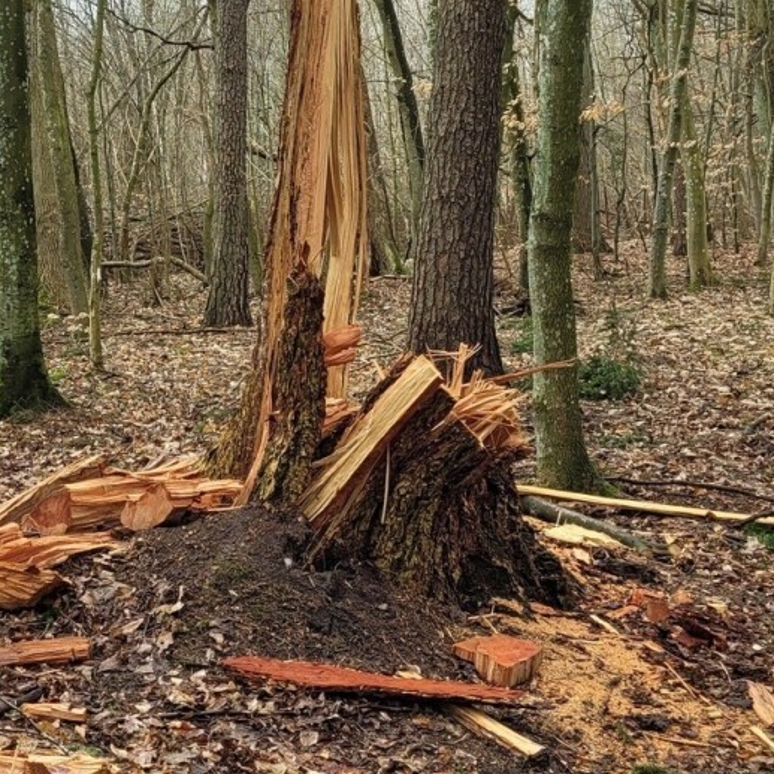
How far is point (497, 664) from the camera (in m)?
4.543
